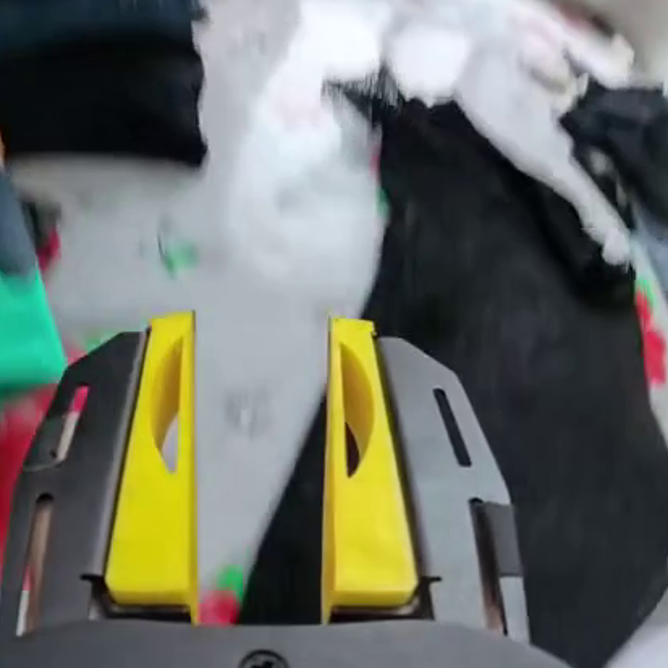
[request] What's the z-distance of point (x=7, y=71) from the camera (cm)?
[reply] 25.6 centimetres
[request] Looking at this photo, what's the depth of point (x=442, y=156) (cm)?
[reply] 49.8 centimetres
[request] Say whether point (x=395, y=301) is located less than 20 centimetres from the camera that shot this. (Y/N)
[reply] N
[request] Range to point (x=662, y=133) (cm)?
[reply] 68.7 centimetres
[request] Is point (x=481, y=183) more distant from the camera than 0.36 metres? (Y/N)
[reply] Y
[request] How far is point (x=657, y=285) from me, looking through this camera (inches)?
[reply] 24.9 inches
